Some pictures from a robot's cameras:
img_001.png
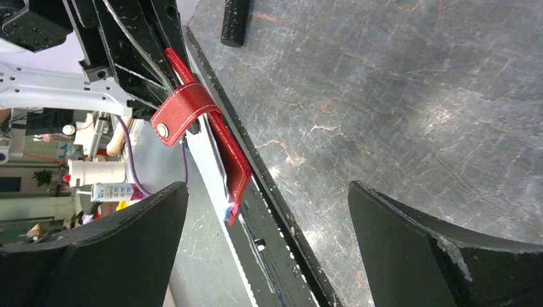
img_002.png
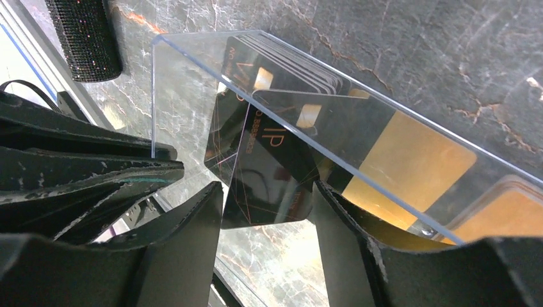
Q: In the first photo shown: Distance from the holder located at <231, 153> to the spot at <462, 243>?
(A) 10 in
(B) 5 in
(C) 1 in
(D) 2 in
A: (B) 5 in
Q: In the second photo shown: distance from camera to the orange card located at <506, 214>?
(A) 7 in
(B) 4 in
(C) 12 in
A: (B) 4 in
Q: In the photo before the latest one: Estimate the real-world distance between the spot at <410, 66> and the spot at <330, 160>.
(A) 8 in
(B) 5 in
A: (B) 5 in
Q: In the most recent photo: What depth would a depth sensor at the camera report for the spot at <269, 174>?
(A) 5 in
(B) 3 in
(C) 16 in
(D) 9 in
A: (A) 5 in
